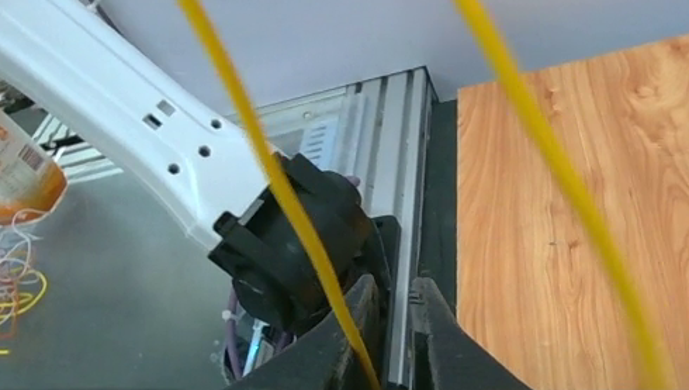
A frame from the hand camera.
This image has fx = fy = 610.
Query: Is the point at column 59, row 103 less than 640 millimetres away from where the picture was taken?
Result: yes
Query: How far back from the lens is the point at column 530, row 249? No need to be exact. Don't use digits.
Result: four hundred thirty-one millimetres
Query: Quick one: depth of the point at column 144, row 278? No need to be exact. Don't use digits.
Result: five hundred ninety-three millimetres
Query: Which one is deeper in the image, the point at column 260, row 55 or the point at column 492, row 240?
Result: the point at column 260, row 55
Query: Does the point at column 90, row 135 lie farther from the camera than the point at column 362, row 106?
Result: no
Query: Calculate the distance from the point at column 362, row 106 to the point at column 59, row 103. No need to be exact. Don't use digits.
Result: three hundred fifty-four millimetres
